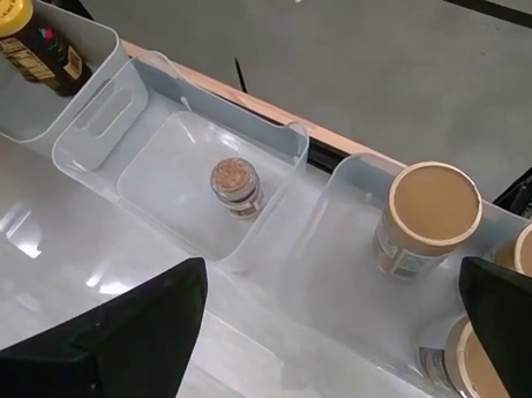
Q: Suppose the tan jar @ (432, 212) leans over sideways onto the yellow lid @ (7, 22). Which side of the tan jar should be propped, left or right, camera's view?
a: left
b: right
A: a
Q: Suppose the tan jar and the yellow lid switched positions. On which side of the yellow lid would the tan jar then be, left or right?
a: left
b: right
A: a
